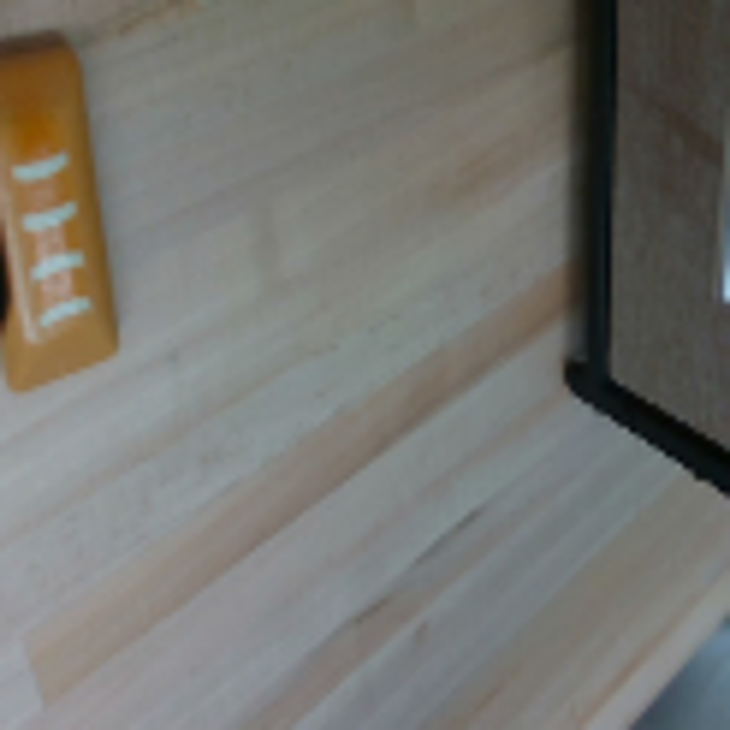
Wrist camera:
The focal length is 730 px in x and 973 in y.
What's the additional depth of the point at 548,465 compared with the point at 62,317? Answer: Around 22.7 cm.
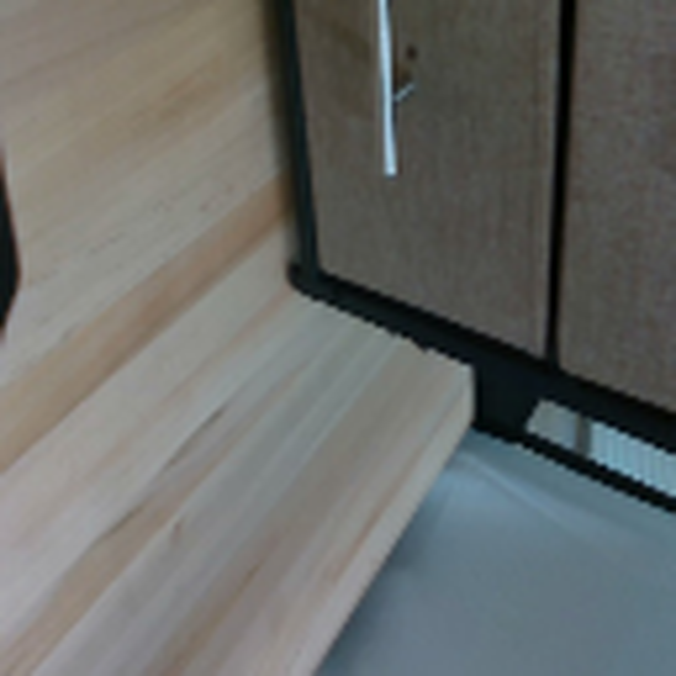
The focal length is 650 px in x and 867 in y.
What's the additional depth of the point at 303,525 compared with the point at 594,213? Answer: Around 26.0 cm.
